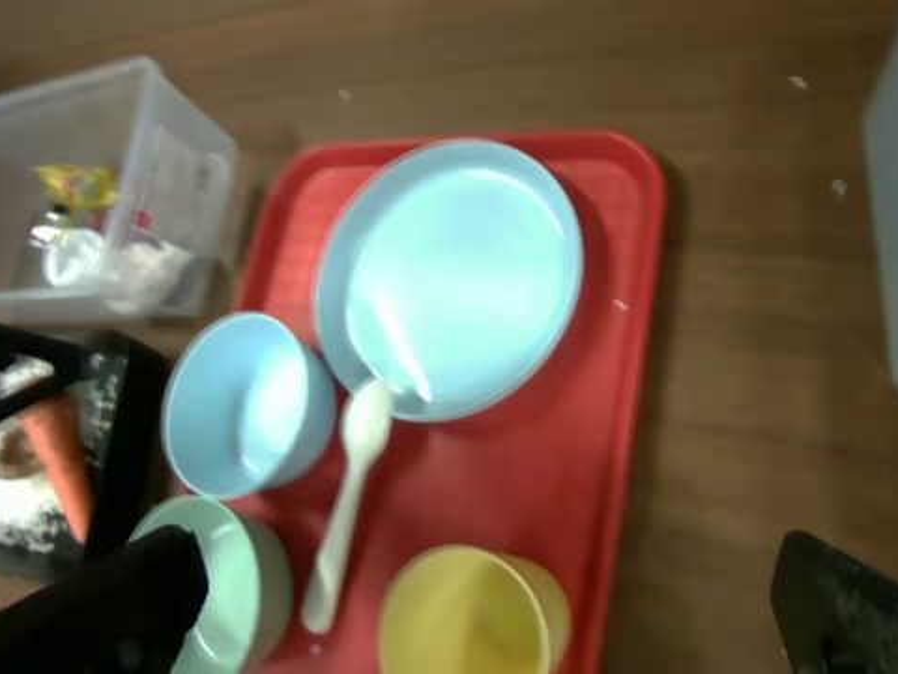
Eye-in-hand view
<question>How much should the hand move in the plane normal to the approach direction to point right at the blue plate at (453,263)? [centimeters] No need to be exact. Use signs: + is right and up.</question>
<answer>-2, -5</answer>
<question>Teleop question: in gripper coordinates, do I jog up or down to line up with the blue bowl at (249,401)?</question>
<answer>down</answer>
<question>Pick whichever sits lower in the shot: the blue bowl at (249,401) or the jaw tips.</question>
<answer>the jaw tips</answer>
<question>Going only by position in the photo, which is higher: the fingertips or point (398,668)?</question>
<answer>the fingertips</answer>
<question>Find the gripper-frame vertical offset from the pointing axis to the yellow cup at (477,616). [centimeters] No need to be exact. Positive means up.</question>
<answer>-19</answer>
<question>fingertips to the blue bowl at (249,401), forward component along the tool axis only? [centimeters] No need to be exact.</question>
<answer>30</answer>
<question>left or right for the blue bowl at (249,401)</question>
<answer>left</answer>
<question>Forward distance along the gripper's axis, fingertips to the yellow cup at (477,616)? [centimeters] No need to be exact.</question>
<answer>15</answer>
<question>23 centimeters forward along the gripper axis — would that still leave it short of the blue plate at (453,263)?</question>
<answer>yes</answer>
